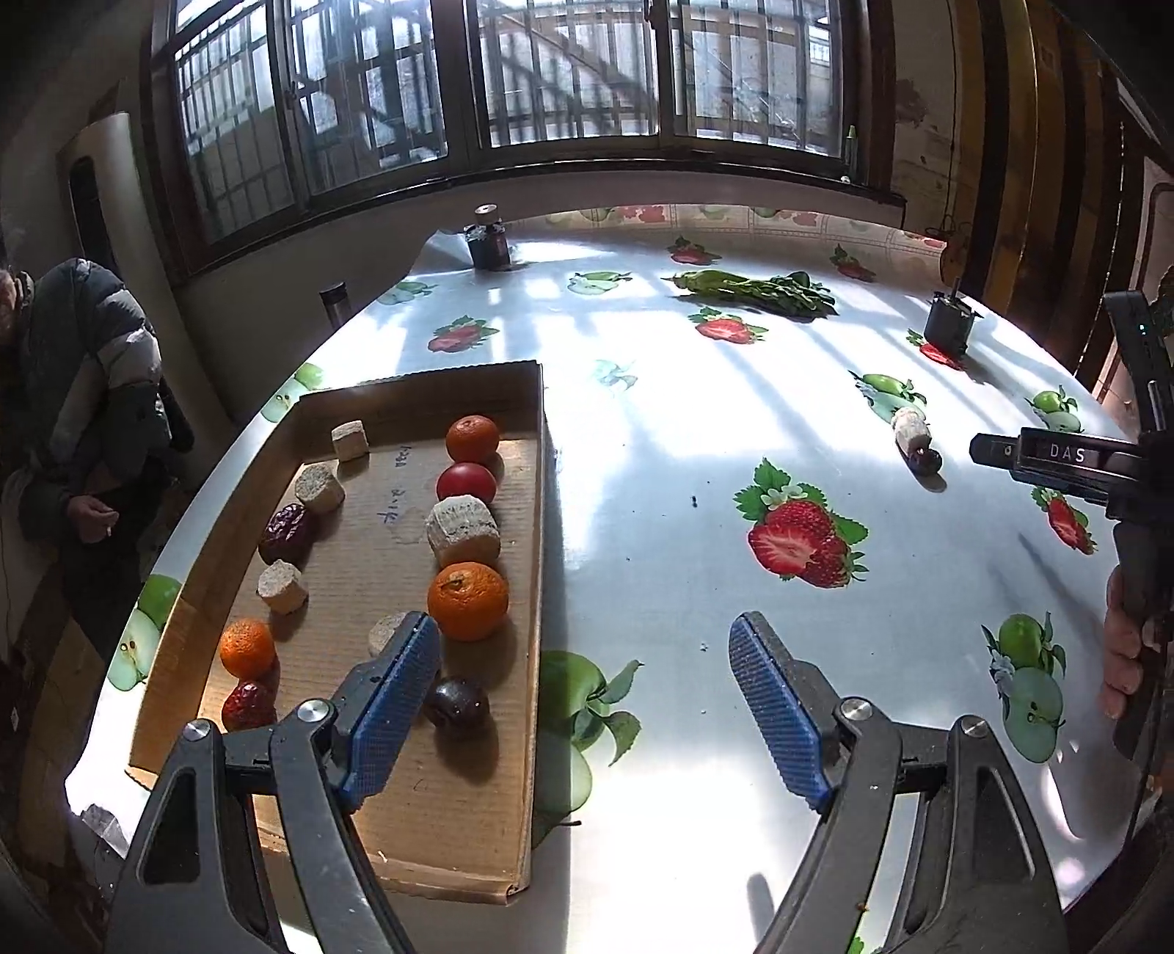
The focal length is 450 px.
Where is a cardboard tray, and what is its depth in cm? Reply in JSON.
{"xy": [446, 829], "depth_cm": 13.3}
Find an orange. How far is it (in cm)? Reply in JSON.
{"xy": [467, 594], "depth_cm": 17.9}
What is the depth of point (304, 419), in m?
0.306
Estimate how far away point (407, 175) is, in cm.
111.9
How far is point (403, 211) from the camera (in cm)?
109.6
